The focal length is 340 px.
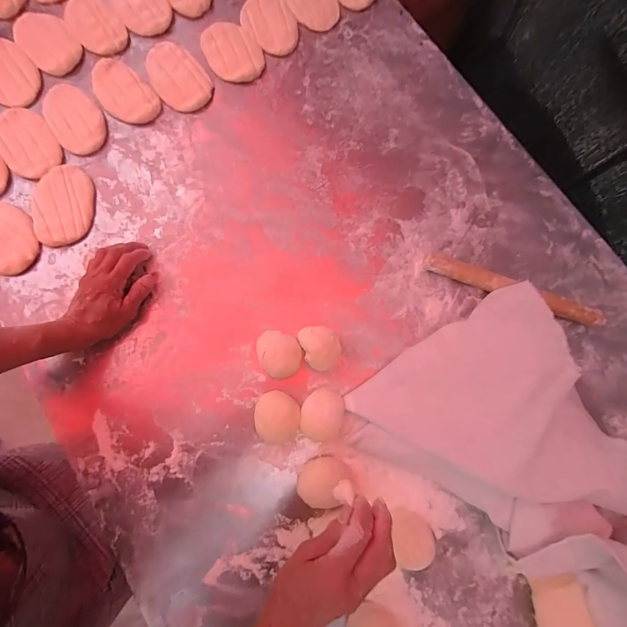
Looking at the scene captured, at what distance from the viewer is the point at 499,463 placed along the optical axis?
368 mm

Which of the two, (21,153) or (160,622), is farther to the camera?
(21,153)

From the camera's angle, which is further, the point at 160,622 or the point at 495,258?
the point at 495,258

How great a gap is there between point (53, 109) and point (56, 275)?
286 mm

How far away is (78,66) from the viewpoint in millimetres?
564

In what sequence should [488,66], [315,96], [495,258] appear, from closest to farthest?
[495,258] → [315,96] → [488,66]

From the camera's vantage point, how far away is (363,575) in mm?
294

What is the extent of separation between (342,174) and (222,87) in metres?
0.260

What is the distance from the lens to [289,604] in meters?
0.296

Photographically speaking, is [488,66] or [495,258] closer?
[495,258]

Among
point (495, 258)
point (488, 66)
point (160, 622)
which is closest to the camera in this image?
point (160, 622)

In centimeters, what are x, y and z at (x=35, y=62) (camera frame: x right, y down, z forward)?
(-46.7, -42.3, 56.8)

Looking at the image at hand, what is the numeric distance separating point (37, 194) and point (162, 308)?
0.271m

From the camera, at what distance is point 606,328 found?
1.612 feet

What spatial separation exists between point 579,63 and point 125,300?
1.033 m

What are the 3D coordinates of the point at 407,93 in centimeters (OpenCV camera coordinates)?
(15.8, -37.1, 56.9)

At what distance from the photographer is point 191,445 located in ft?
1.441

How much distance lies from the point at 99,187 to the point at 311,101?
1.219ft

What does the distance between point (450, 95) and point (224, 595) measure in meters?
0.799

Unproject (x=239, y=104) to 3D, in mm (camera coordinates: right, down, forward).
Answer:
(-124, -351, 567)

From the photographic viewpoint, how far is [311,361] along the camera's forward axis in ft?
1.472

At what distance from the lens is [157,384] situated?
0.458 metres

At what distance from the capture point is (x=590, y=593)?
0.362 metres
